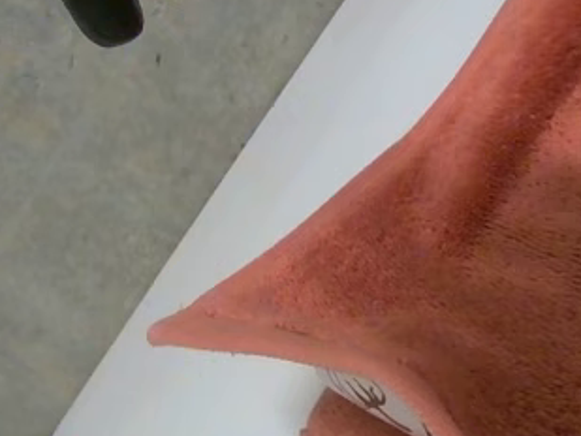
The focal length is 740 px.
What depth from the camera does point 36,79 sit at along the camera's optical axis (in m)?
0.600

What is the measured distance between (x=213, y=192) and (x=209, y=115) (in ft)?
0.219

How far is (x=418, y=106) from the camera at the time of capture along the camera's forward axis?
0.401 m

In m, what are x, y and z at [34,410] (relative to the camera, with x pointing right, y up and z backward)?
(-0.212, -0.162, -0.657)

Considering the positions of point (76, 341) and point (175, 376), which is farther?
point (76, 341)

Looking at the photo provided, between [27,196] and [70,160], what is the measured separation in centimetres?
4.3

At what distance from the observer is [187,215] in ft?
2.150

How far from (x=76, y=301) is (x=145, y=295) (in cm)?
5.5

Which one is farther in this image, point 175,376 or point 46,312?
point 46,312

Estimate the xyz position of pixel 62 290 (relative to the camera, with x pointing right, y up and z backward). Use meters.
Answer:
(-0.185, -0.059, -0.641)

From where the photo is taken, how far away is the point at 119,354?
629 millimetres

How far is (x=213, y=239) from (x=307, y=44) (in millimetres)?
198

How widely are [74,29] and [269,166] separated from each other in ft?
0.623

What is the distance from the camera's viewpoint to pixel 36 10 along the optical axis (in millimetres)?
589

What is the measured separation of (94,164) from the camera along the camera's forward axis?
0.625m

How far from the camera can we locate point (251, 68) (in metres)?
0.643

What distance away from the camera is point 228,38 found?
633 mm

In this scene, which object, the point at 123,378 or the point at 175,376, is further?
the point at 123,378

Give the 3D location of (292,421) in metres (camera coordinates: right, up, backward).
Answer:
(0.002, -0.090, -0.330)

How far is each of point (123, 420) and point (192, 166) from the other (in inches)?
8.70

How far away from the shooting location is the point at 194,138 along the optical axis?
64.4cm
